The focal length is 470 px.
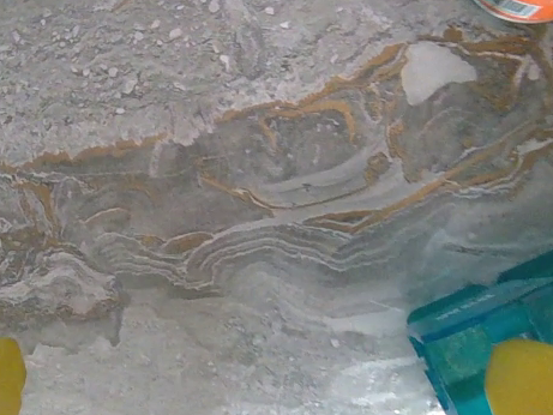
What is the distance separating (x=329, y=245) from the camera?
15.1 centimetres

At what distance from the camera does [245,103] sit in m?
0.151

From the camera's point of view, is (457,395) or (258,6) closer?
(457,395)

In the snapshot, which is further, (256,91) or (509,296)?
(256,91)

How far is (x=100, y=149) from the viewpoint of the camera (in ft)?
0.509

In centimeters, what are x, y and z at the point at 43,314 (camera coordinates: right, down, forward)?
(-8.1, 3.7, 15.9)

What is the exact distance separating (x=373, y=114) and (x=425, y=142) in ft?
0.058

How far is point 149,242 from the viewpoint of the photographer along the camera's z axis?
15.5 centimetres

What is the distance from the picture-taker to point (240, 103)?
15.1 cm

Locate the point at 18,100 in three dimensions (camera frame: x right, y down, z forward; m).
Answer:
(-0.090, -0.037, 0.157)

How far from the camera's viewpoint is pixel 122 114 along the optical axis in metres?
0.154

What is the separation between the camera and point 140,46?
153 mm

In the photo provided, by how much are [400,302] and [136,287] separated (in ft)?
0.280

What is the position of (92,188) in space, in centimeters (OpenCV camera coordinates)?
(-6.2, -0.6, 15.6)

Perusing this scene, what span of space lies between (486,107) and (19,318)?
0.169 meters

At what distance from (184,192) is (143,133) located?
0.079 feet

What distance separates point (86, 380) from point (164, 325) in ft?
0.113

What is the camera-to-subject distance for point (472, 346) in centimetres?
12.7

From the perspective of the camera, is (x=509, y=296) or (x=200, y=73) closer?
(x=509, y=296)

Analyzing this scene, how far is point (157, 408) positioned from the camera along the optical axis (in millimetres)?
157
